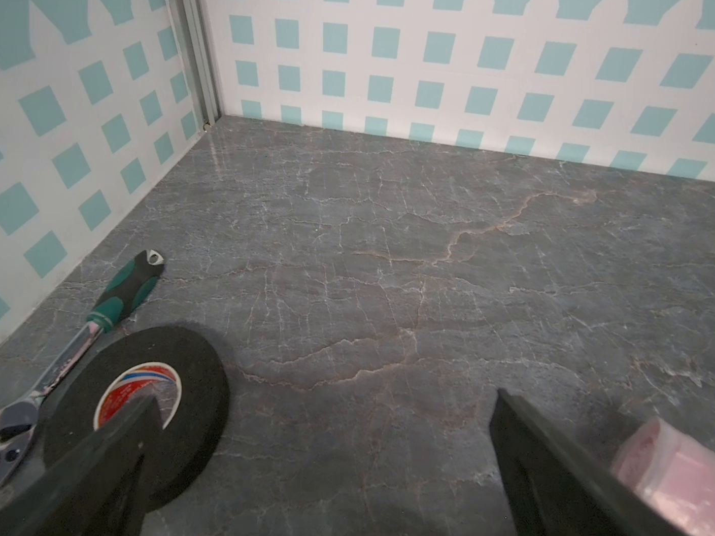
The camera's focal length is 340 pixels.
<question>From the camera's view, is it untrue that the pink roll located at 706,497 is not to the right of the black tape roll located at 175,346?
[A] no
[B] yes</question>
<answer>[B] yes</answer>
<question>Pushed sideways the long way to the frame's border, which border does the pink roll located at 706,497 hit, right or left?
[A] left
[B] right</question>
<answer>[A] left</answer>
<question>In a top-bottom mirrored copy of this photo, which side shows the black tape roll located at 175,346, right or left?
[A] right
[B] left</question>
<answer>[B] left</answer>
